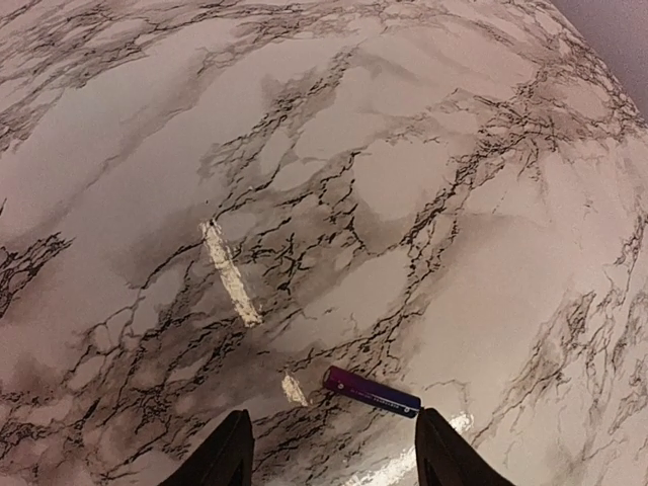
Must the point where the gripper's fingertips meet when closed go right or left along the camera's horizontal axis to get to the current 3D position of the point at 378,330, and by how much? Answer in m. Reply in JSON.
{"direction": "right", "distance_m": 0.020}

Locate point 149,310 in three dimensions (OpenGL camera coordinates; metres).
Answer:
(-0.077, -0.026, -0.131)

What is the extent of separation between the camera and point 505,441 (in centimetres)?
14.4

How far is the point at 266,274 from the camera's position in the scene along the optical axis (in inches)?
5.72

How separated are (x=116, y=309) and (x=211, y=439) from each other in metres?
0.086

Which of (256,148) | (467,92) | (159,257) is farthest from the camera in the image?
(467,92)

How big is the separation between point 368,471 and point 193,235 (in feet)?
0.428

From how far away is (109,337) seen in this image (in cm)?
12.4

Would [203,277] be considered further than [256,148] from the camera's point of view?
No

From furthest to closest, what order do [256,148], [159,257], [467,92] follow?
[467,92] > [256,148] > [159,257]

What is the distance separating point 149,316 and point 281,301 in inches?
2.30

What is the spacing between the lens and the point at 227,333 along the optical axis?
0.444ft

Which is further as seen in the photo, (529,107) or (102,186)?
(529,107)

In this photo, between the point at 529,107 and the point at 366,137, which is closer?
the point at 366,137

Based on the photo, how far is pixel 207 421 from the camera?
0.404 ft

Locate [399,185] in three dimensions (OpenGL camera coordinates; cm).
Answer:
(3.5, 3.3, -17.0)

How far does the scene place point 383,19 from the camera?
210mm

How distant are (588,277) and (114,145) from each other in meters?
0.296

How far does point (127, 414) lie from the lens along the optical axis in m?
0.116

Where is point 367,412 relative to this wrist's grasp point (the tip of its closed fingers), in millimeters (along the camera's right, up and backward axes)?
(15, -17, -44)

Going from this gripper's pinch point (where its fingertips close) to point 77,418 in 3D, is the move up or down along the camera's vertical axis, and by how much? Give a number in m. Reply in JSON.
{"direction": "down", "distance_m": 0.021}

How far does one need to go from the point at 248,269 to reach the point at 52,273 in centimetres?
9.8

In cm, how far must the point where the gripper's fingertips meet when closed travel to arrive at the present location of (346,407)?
4.6

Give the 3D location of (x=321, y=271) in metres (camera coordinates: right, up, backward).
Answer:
(-0.004, -0.010, -0.150)

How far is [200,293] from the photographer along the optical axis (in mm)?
138

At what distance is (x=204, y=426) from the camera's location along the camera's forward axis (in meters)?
0.122

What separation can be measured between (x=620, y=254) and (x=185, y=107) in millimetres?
312
